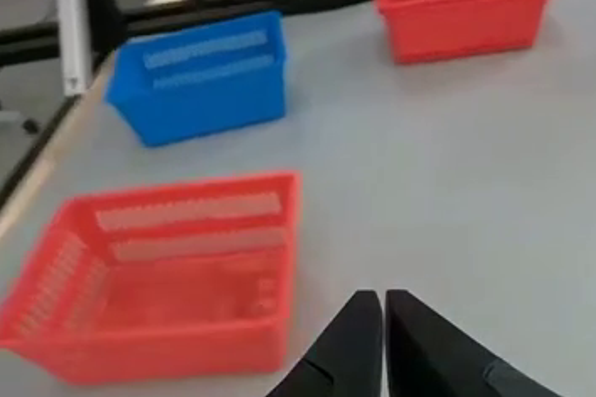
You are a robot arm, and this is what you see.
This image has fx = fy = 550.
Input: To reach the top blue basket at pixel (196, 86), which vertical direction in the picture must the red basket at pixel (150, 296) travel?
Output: Up.
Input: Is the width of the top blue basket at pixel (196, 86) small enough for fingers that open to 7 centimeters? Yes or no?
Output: No.
